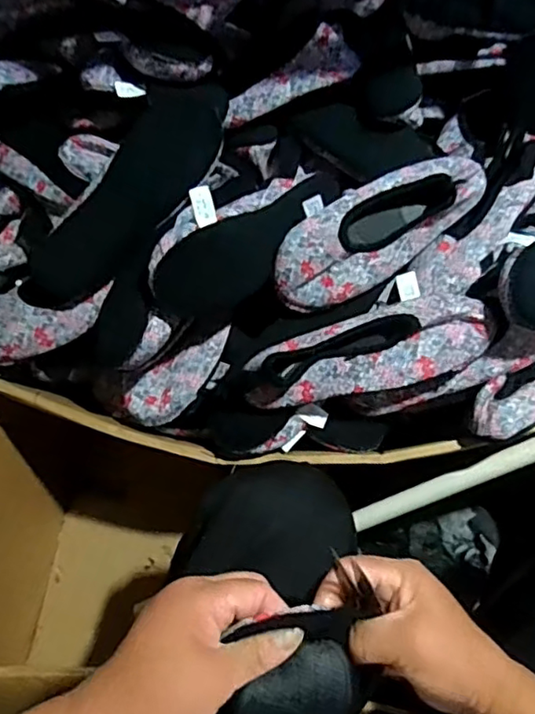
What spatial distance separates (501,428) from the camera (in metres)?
0.593

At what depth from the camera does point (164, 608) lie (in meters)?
0.318

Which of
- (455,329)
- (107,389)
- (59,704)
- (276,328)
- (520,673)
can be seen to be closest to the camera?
(59,704)

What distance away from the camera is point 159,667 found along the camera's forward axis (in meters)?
0.299

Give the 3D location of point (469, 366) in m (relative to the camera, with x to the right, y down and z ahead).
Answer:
(0.210, 0.010, 0.620)

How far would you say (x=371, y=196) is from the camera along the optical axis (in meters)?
0.656

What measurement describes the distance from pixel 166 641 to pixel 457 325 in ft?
1.377

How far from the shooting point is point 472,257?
0.662 meters

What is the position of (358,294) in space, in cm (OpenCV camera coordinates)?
(10.0, -6.7, 66.2)

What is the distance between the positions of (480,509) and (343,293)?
0.374 metres

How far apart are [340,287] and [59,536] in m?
0.554

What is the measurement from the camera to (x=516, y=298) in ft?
1.866

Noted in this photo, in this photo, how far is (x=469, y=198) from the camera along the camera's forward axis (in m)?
0.653

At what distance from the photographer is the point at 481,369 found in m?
0.618

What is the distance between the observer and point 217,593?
12.90 inches

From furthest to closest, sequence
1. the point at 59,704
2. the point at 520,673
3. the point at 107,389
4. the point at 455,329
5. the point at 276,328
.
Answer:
the point at 107,389, the point at 276,328, the point at 455,329, the point at 520,673, the point at 59,704

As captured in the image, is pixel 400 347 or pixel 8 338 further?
pixel 8 338

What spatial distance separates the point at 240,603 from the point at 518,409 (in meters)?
0.393

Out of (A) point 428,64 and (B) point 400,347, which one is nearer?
(B) point 400,347

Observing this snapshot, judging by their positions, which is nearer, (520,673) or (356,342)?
(520,673)

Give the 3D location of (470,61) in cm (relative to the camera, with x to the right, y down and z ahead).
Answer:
(26.5, -38.1, 80.1)

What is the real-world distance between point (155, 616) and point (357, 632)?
4.47 inches

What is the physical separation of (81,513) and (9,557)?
14.0 centimetres
